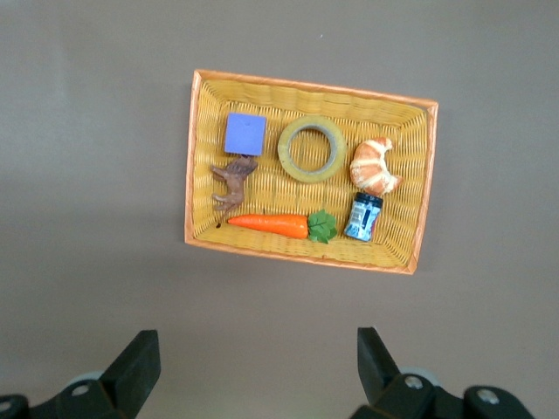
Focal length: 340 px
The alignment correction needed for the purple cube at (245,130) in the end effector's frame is 4cm left and 14cm up.
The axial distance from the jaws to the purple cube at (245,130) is 39cm.
